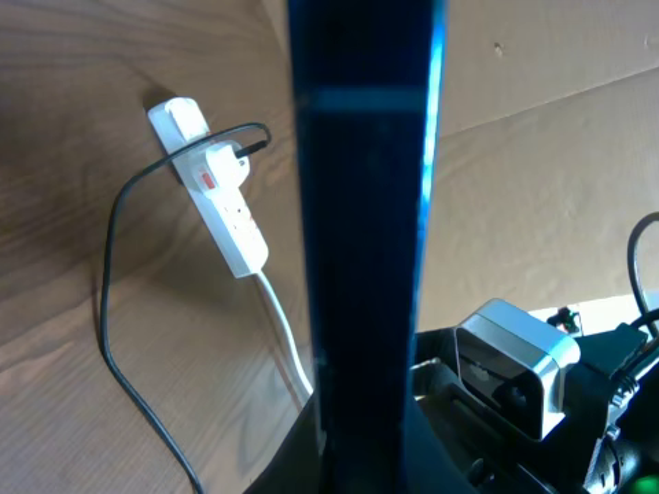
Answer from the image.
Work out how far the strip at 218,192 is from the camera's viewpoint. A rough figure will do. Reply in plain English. Maybe 49 cm.
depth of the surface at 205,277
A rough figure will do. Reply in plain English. 49 cm or so.
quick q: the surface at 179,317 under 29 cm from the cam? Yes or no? No
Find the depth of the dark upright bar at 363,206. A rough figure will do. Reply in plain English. 5 cm, roughly.
